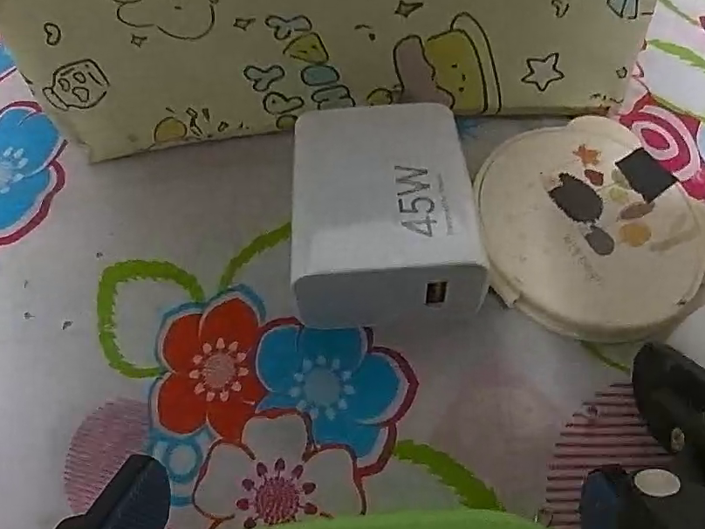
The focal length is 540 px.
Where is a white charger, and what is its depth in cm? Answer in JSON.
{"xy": [386, 231], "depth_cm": 12.4}
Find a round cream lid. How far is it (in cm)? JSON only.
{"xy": [599, 247], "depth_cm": 14.0}
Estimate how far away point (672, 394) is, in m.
0.10
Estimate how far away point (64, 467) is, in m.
0.12
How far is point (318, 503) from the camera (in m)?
0.12
